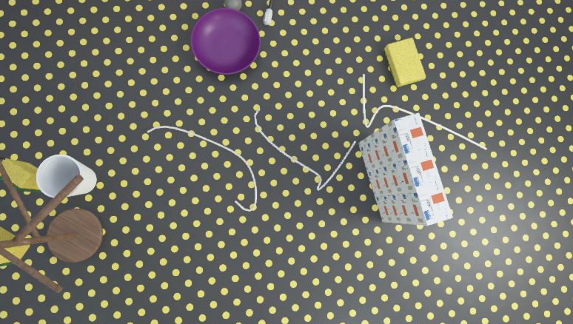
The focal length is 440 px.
The segment joining the screwdriver seen at x=269, y=12 and point x=292, y=208 has a length of 48.8 cm.
The actual distance between the box seen at x=405, y=174 and the sponge seen at x=20, y=175 is close to 73.0 cm.
The camera sees point x=200, y=61 at a depth of 104.5 cm.
Point x=4, y=277 has a depth from the camera of 99.4 cm.
From the viewpoint of this photo, the sponge seen at x=20, y=175 is 84.1 cm away.
The screwdriver seen at x=269, y=12 lies at roughly 108.9 cm from the camera.
The distance from the camera to the box seen at x=405, y=174 is 82.5 cm.
From where the picture was taken, point x=332, y=200 is about 106.6 cm away.
